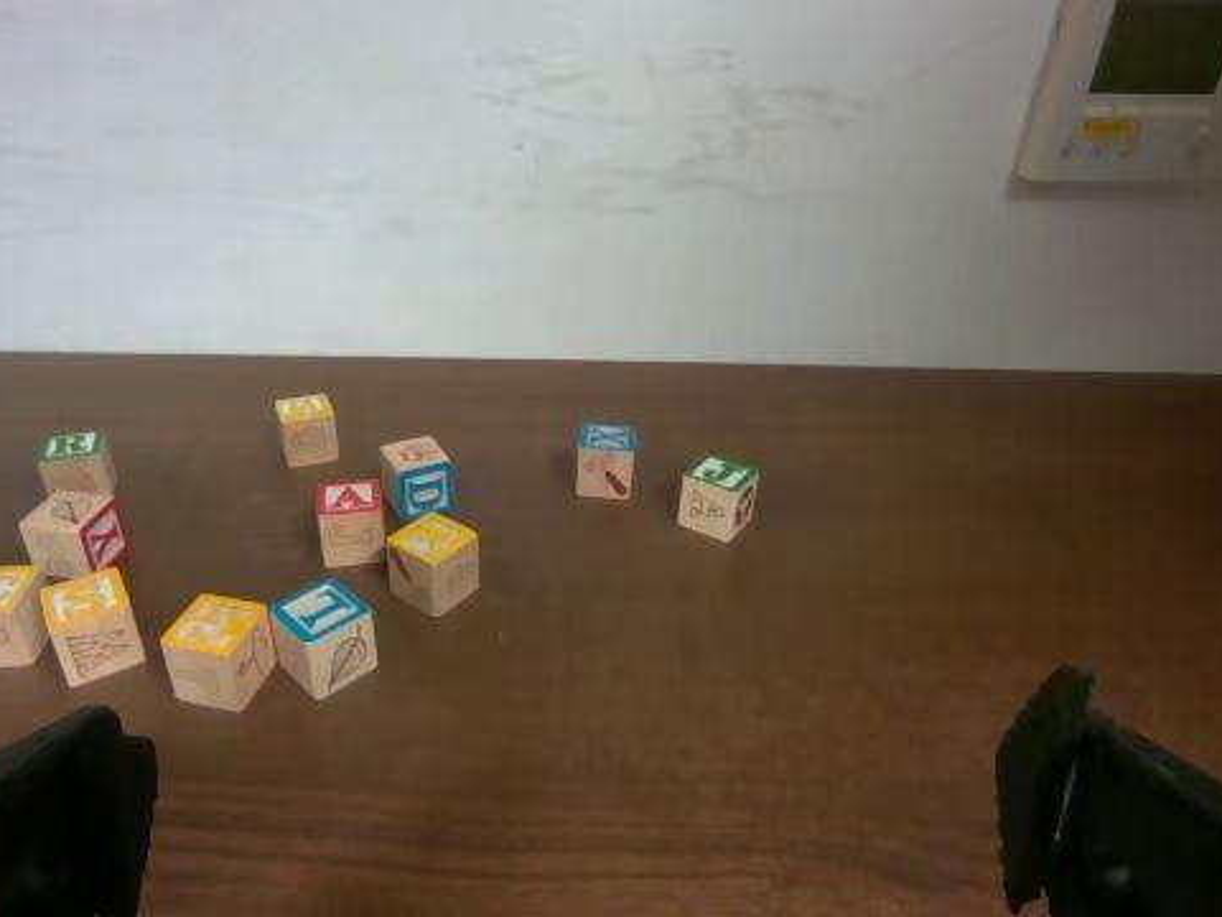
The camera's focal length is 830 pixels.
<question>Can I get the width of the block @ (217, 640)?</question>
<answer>0.044 meters</answer>
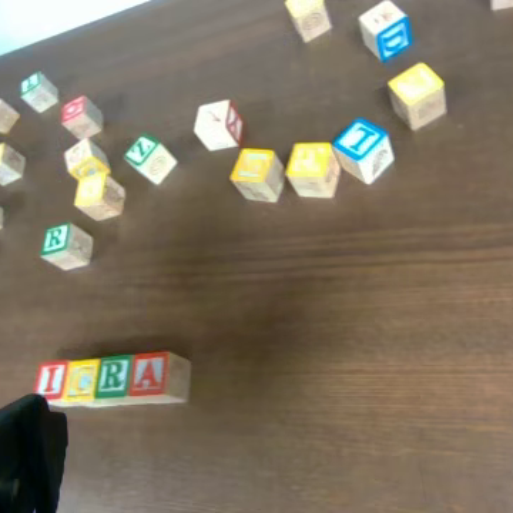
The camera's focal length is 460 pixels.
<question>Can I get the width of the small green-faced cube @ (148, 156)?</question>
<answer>0.041 meters</answer>
